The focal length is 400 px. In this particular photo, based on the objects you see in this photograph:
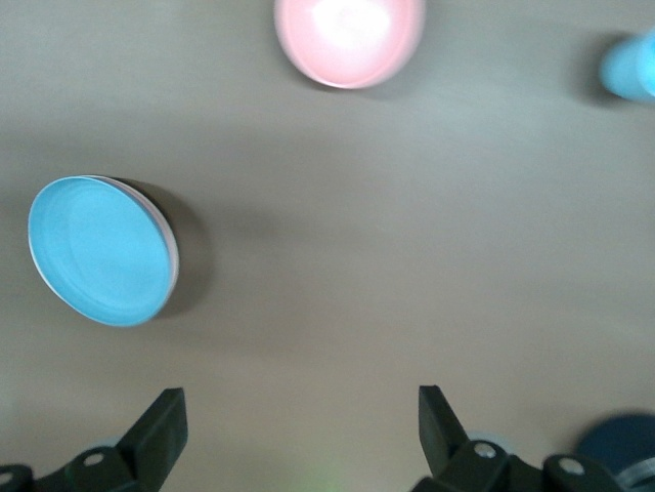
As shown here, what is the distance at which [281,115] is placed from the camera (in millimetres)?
467

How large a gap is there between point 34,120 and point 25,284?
0.774 feet

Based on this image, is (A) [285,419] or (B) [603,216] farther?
(A) [285,419]

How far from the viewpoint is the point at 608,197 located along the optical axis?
1.536 ft

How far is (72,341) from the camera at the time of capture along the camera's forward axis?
0.59 metres

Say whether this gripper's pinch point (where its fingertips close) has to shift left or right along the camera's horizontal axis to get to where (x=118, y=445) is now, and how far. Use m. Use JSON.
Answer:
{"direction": "left", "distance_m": 0.051}

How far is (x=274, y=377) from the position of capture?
582mm

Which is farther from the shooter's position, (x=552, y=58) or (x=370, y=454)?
(x=370, y=454)

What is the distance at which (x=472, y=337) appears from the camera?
0.54 meters

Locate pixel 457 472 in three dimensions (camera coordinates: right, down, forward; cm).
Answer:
(3.1, 5.4, 9.5)

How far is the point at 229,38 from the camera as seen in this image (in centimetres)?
44.5

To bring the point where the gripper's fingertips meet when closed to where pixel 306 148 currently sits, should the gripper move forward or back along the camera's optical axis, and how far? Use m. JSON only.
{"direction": "forward", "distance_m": 0.313}

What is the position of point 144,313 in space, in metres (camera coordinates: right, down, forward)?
(-0.245, 0.086, 0.520)

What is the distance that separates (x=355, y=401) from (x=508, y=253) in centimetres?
30.0

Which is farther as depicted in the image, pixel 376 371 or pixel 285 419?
pixel 285 419

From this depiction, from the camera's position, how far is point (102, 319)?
0.54 metres

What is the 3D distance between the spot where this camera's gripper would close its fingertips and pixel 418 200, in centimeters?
36.2

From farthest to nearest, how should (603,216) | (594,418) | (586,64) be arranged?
(594,418) → (603,216) → (586,64)

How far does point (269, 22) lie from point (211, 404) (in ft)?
1.75

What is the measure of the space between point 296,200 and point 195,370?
303 mm

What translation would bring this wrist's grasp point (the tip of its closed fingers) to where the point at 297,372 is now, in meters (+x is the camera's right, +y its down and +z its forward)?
(-0.037, 0.122, 0.412)

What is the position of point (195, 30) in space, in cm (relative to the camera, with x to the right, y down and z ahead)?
(-15.2, -24.6, 44.5)

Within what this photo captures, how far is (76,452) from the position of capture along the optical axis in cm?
65.9

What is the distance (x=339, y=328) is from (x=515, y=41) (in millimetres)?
403

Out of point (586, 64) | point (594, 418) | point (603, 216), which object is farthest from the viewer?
point (594, 418)

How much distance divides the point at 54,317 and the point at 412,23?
24.29 inches

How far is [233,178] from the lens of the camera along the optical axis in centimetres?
49.6
